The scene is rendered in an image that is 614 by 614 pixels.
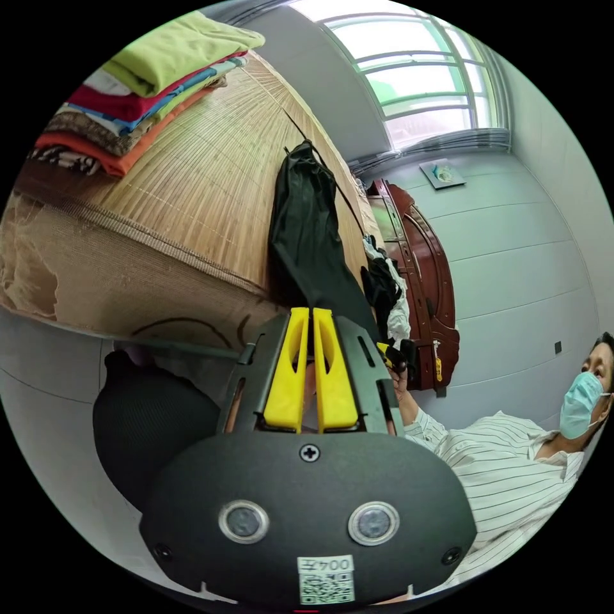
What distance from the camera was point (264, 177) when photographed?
0.398 m

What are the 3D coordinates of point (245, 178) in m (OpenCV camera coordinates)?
(-0.145, -0.306, 0.331)

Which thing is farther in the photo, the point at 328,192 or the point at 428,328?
the point at 428,328

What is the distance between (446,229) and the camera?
2.129m

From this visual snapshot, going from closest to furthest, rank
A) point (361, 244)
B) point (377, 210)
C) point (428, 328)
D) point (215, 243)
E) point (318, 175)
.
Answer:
point (215, 243)
point (318, 175)
point (361, 244)
point (428, 328)
point (377, 210)

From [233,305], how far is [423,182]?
3.946 m

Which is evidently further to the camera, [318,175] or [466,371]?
[466,371]

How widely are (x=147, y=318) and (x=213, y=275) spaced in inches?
6.14

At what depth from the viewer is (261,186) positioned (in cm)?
38.1

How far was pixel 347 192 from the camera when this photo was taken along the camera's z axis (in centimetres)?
139.2

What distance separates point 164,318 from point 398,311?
1579 millimetres

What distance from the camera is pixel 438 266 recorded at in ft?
6.452

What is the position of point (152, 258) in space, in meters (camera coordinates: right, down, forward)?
(-0.200, -0.070, 0.172)

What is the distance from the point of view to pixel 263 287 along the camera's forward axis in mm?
334

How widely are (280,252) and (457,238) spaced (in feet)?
9.859

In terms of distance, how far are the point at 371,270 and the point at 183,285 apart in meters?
1.448

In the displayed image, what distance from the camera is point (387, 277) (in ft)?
4.537

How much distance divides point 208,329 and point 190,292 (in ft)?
0.388

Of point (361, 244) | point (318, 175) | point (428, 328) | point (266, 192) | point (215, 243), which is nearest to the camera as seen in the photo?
point (215, 243)

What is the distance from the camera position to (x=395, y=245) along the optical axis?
7.159ft

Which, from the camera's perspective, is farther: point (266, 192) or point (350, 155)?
point (350, 155)

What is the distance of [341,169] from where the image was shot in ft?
5.075

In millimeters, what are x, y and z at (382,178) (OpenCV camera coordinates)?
(1485, -2694, 2842)
